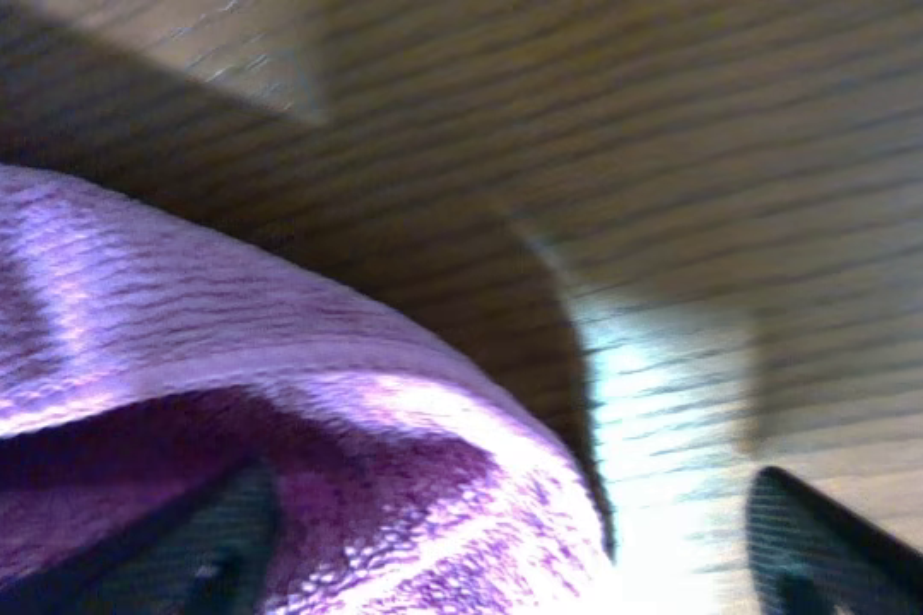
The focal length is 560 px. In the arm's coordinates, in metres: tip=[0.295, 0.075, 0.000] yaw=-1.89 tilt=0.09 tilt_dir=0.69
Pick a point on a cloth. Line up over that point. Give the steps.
Cloth: at (173, 357)
Where the gripper would land: (509, 483)
Offset right in the picture ~ -0.044 m
Offset up in the picture ~ 0.033 m
Picture right, in the arm's axes = (cos(yaw), sin(yaw)) = (cos(-1.89), sin(-1.89)) = (-0.314, -0.949)
Picture up, in the arm's axes = (-sin(yaw), cos(yaw)) = (0.949, -0.314)
Move = offset right * picture right + offset up * picture up = -0.044 * (-0.314, -0.949) + 0.033 * (0.949, -0.314) = (0.045, 0.031) m
Goal = tip + move = (0.295, 0.075) + (0.045, 0.031) = (0.340, 0.106) m
Length of the move = sqrt(0.045**2 + 0.031**2) = 0.055 m
Lined up already (within 0.02 m)? 0.055 >= 0.02, so no
